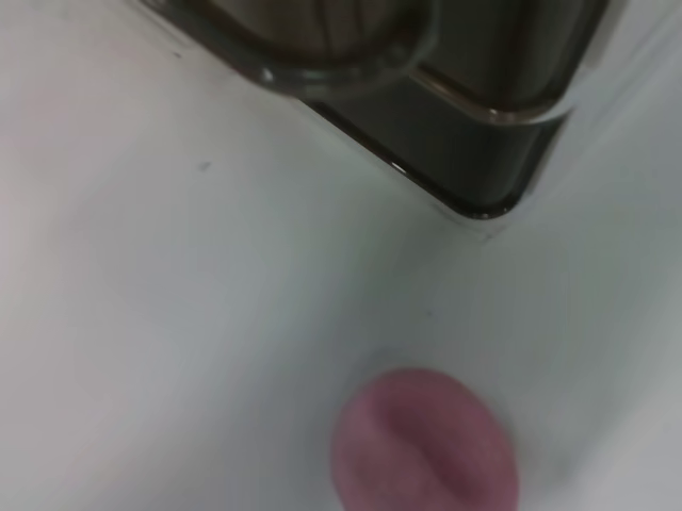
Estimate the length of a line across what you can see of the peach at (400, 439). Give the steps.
Actual size ≈ 7.0 cm
Edge pixels: (333, 439), (508, 439)
Size in pixels = 508 - 333 = 175 px
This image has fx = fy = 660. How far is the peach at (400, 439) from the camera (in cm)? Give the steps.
Depth = focal length * actual size / size in pixels = 660 * 7.0 / 175 = 26.4 cm
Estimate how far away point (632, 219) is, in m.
0.297
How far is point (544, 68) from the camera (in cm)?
16.5
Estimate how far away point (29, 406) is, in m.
0.294
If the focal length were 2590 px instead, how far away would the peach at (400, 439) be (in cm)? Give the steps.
Depth = focal length * actual size / size in pixels = 2590 * 7.0 / 175 = 103.6 cm
